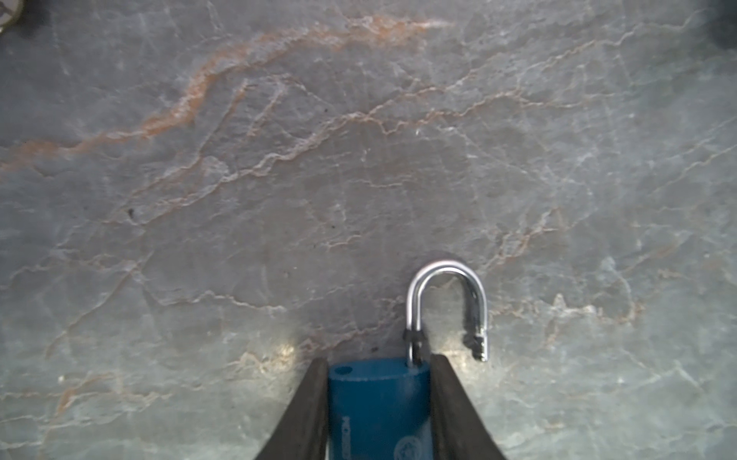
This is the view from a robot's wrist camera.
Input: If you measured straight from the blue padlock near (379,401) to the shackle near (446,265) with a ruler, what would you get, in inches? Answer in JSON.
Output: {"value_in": 2.0}
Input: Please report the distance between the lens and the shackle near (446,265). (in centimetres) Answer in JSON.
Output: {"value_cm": 10.2}
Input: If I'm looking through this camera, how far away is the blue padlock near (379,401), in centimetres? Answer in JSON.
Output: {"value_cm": 7.1}
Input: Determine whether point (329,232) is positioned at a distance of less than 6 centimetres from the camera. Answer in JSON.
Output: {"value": false}
